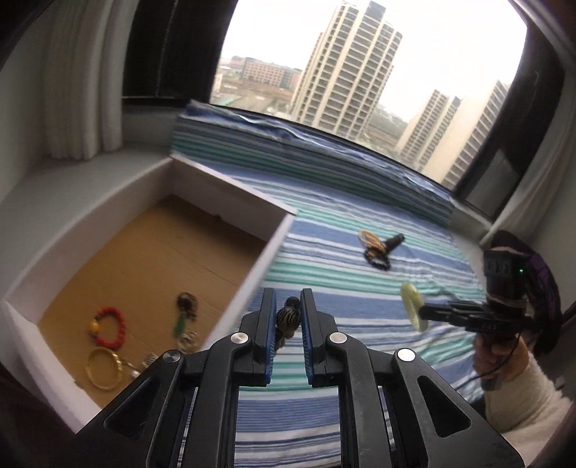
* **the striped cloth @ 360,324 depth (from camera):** 0.396 m.
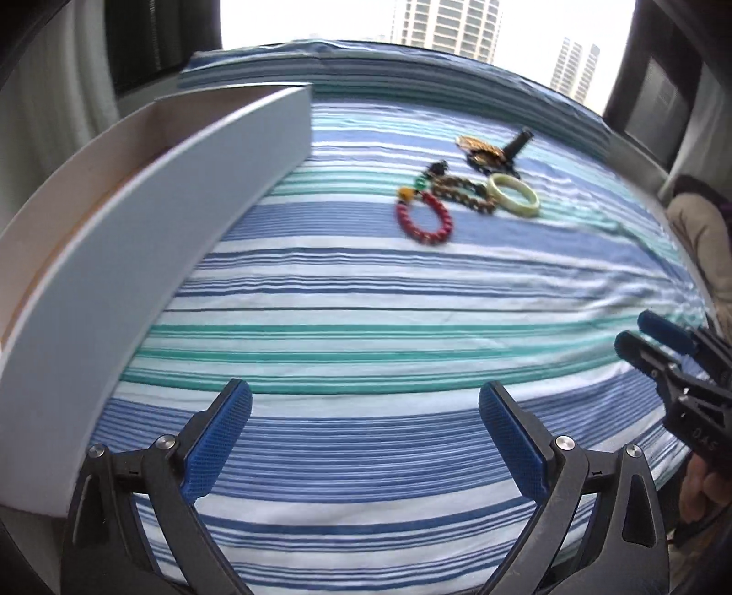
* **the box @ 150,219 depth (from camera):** 0.142 m.
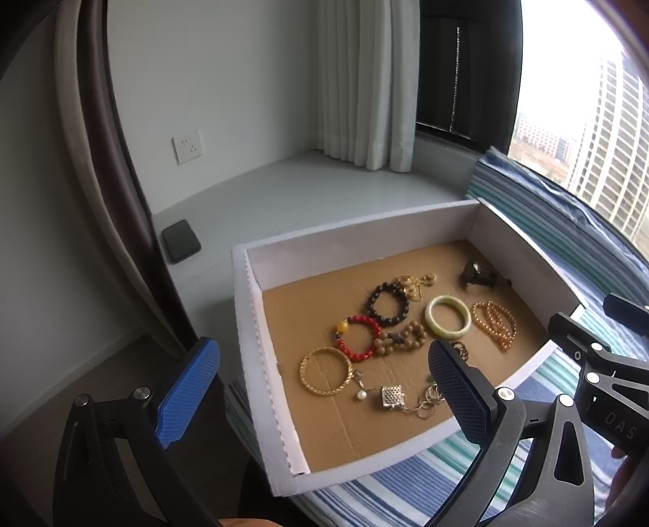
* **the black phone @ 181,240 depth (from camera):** 0.510 m.
